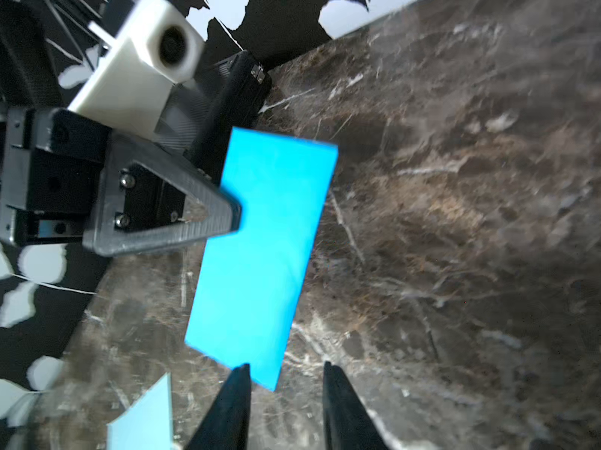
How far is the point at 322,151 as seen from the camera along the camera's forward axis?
12.5cm

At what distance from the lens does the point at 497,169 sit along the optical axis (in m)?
0.17

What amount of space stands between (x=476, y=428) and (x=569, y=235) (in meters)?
0.10

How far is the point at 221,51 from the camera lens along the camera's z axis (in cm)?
48.4

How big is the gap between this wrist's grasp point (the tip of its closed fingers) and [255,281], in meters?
0.05

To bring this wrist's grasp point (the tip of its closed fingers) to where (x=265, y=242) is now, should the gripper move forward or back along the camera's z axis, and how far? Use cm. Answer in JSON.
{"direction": "forward", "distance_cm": 3.7}

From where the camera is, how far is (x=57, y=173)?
0.11m

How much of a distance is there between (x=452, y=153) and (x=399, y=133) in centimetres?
5.0

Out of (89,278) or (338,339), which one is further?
(89,278)

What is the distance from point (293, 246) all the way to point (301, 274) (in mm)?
13

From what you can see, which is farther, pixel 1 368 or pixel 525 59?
pixel 1 368

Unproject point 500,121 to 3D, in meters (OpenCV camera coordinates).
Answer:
(0.136, -0.066, 0.185)

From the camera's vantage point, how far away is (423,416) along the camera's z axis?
0.466ft

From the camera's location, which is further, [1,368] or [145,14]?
[1,368]

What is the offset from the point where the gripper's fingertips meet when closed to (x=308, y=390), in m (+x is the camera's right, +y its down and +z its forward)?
(0.011, 0.060, 0.089)

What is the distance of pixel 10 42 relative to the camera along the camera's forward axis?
0.13 m

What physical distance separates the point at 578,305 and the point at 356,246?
11.9 cm

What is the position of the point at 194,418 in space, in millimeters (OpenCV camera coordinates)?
(-102, 174, 232)

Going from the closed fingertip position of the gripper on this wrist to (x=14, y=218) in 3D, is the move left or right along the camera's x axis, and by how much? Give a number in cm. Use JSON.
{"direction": "left", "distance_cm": 12.6}

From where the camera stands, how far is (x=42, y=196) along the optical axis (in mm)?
109

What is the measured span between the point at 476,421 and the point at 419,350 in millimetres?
37

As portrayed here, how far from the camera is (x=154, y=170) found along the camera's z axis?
0.13m

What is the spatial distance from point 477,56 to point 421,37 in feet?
0.22

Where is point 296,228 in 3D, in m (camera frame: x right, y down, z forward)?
(-0.002, 0.002, 0.126)

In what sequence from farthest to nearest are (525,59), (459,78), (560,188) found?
1. (459,78)
2. (525,59)
3. (560,188)

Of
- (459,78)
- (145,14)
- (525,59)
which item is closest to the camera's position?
(145,14)

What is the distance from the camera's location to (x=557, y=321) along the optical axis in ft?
0.43
